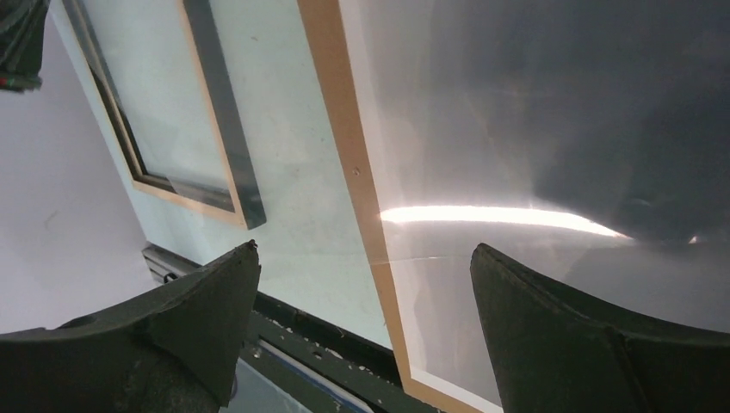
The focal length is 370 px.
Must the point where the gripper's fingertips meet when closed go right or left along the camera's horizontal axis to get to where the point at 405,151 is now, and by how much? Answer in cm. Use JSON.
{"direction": "right", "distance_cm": 2.2}

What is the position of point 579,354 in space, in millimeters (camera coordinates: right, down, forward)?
(42, 29, 73)

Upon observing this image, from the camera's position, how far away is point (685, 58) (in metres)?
0.114

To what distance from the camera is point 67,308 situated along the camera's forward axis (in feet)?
2.290

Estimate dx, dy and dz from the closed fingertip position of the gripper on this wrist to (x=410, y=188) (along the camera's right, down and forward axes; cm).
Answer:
(2.5, -2.7, 6.0)

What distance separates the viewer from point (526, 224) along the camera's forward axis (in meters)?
0.171

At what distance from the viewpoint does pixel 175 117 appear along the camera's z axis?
40.4 cm

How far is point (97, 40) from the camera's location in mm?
487

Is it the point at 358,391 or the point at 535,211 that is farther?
the point at 358,391

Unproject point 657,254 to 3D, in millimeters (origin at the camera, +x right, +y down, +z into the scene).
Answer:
(110, 18, 139)

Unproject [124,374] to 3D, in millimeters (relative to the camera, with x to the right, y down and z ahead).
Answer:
(-44, 30, 66)

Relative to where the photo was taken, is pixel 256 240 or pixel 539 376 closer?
pixel 539 376

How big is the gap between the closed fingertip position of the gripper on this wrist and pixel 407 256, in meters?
0.088

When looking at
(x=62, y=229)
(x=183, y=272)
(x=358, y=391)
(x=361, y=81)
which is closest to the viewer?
(x=361, y=81)

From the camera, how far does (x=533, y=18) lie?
0.138m

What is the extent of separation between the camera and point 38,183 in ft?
2.128

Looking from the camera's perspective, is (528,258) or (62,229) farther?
(62,229)

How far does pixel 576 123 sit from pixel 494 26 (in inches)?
1.97

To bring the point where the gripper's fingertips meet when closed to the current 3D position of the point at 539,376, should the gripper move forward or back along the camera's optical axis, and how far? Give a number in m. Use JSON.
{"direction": "back", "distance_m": 0.060}

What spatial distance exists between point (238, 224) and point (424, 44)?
0.833ft

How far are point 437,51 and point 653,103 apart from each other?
8.6cm

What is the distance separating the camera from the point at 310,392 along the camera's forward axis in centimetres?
42.3

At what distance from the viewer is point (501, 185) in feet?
0.563

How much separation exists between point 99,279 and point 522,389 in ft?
2.822

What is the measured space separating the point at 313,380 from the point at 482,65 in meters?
0.374

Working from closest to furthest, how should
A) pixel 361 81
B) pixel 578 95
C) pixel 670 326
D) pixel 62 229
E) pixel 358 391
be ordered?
pixel 670 326 < pixel 578 95 < pixel 361 81 < pixel 358 391 < pixel 62 229
